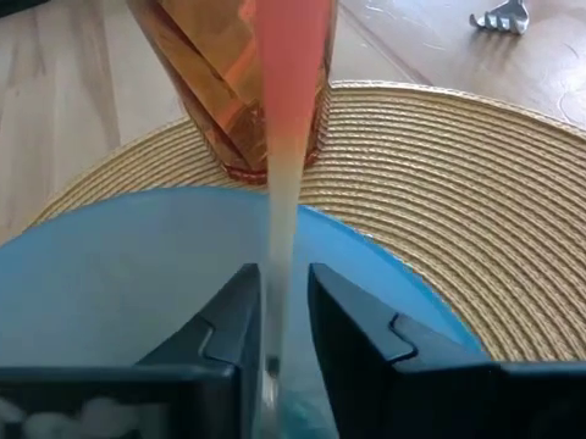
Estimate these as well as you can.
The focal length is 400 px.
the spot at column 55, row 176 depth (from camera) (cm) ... 23.7
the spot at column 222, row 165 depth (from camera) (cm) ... 21.1
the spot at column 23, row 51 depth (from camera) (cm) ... 33.8
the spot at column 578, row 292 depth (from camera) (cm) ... 16.2
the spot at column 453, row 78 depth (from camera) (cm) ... 24.5
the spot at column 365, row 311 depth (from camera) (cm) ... 7.9
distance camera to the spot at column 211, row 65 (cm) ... 14.2
